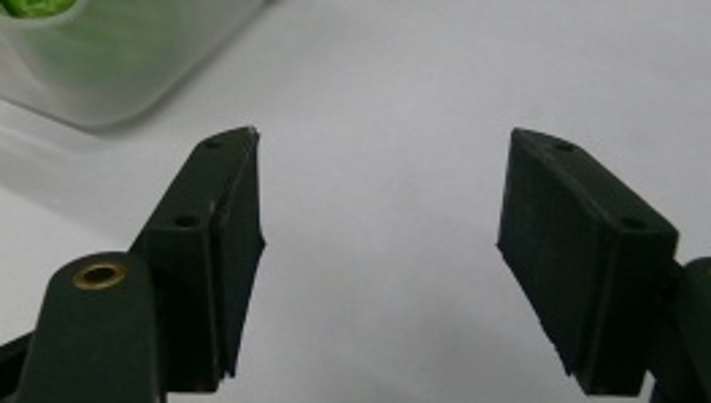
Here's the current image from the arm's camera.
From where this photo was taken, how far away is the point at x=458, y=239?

Maybe 0.164 meters.

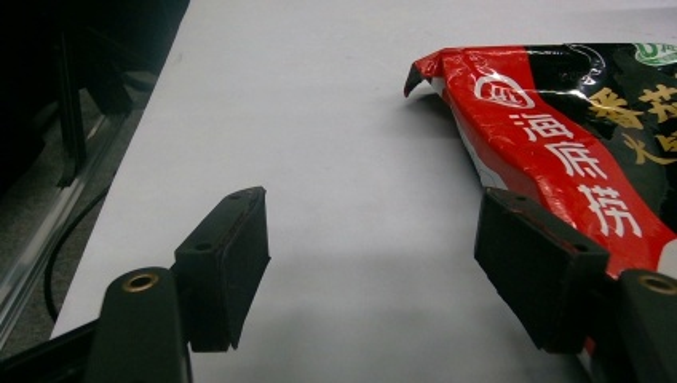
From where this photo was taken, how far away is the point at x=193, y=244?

Maybe 0.069 meters.

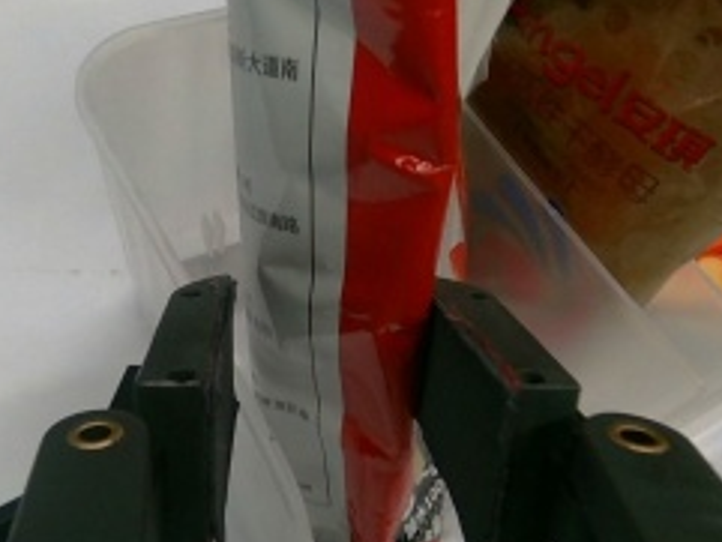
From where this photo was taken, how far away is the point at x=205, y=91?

Maybe 0.175 meters.

